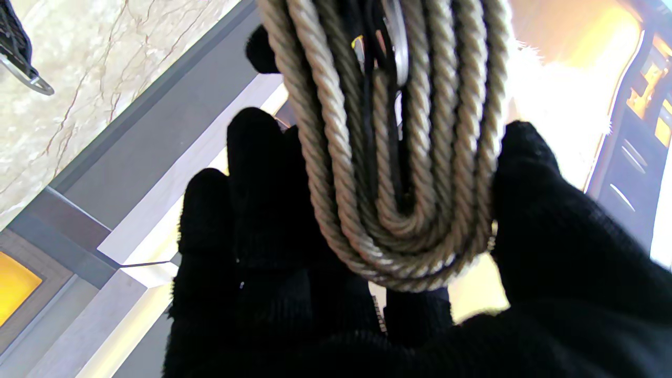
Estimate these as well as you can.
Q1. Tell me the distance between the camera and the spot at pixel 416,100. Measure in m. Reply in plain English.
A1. The spot at pixel 416,100 has a depth from the camera of 0.069 m.

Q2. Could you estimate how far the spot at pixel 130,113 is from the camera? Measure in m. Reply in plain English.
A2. The camera sees the spot at pixel 130,113 at a depth of 0.346 m.

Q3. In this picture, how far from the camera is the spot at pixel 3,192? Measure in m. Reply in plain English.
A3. The scene depth at the spot at pixel 3,192 is 0.259 m.

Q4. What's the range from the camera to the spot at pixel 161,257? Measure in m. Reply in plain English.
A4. The range from the camera to the spot at pixel 161,257 is 0.325 m.

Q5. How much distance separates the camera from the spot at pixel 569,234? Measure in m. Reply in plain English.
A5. Relative to the camera, the spot at pixel 569,234 sits at a depth of 0.056 m.

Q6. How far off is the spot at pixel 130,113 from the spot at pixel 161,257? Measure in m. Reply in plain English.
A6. The estimated distance from the spot at pixel 130,113 to the spot at pixel 161,257 is 0.178 m.

